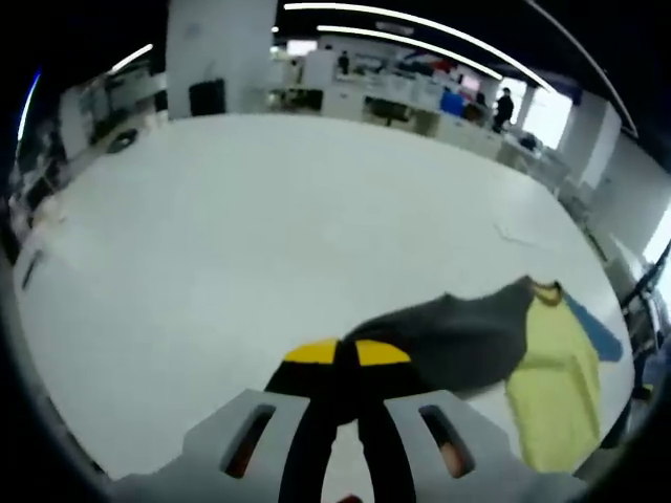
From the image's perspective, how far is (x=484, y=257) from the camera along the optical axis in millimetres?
352

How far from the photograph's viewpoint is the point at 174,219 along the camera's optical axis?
0.31 metres

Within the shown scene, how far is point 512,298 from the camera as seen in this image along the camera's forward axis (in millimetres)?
279

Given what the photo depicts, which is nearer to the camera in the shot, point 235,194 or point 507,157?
point 235,194

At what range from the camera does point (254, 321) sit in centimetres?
22.4

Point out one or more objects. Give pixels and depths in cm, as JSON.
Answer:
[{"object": "big white table", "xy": [261, 230], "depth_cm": 32.4}]

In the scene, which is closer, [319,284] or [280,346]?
[280,346]

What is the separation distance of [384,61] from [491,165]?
695.9 centimetres

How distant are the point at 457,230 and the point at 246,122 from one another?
31.81 inches

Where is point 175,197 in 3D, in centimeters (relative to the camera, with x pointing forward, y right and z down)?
(35.4, -34.5, -9.5)

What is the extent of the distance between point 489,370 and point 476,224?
1.065 ft

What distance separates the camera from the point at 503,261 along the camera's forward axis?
0.35 metres

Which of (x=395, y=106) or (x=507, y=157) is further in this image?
(x=395, y=106)

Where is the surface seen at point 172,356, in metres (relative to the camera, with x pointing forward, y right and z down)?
(0.169, -0.191, 0.126)

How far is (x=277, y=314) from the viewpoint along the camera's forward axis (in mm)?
235

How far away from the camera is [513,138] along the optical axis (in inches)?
80.96

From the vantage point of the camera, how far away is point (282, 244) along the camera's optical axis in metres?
0.31

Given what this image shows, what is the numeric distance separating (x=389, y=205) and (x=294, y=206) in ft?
0.58
